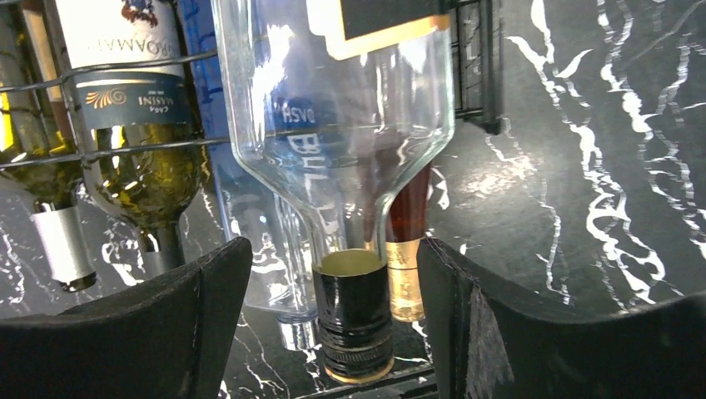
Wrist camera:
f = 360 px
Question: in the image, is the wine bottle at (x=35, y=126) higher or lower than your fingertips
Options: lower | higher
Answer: higher

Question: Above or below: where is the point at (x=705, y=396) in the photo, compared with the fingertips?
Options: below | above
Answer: below

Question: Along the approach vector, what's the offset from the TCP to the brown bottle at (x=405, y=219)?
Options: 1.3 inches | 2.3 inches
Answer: 2.3 inches

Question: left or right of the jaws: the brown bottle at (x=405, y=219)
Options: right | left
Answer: right

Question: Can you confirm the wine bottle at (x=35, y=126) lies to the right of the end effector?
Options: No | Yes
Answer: No

